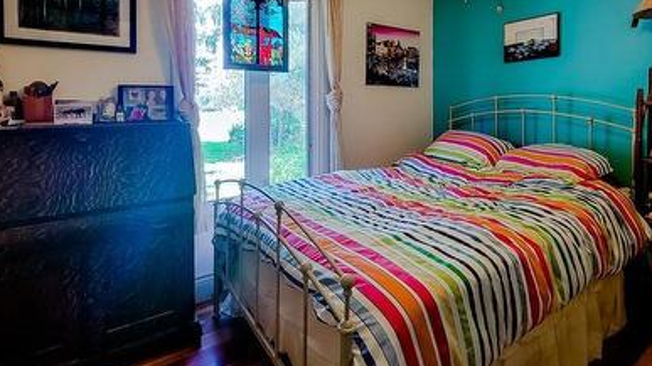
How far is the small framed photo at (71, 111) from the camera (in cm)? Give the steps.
Endpoints: (53, 111), (95, 111)
Actual span ≈ 21.4 cm
Apparent span = 95 - 53 = 42 px
Focal length ≈ 390 px
Distance from the camera = focal length * actual span / apparent span = 390 * 21.4 / 42 = 198.7 cm
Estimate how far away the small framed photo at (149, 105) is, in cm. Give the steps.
Endpoints: (116, 102), (174, 102)
Actual span ≈ 33.9 cm
Apparent span = 174 - 116 = 58 px
Distance from the camera = focal length * actual span / apparent span = 390 * 33.9 / 58 = 227.9 cm
